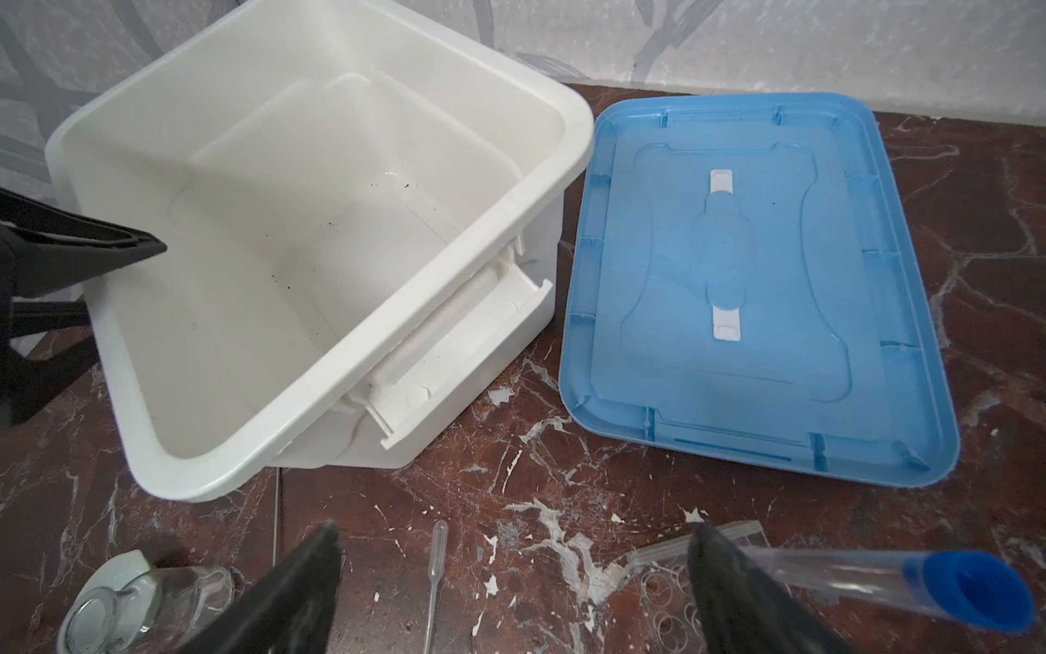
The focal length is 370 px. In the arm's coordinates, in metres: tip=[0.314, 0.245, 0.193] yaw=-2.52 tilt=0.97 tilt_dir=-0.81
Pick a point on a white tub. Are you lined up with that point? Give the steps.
White tub: at (346, 162)
Where the gripper would land if lowered straight down: (557, 538)
Error right in the image: about -0.191 m
Error up in the image: about 0.325 m
Image right, in the arm's axes = (cos(yaw), sin(yaw)) = (cos(-2.52), sin(-2.52)) = (-0.813, -0.582)
Image up, in the arm's axes = (-sin(yaw), cos(yaw)) = (0.582, -0.813)
Move = error right * image right + error up * image up = -0.191 * (-0.813, -0.582) + 0.325 * (0.582, -0.813) = (0.344, -0.153) m
New position = tip + move = (0.314, 0.245) + (0.344, -0.153) = (0.658, 0.092) m
Distance to move = sqrt(0.344^2 + (-0.153)^2) = 0.376 m
Lined up (within 0.02 m)? 0.376 >= 0.02, so no
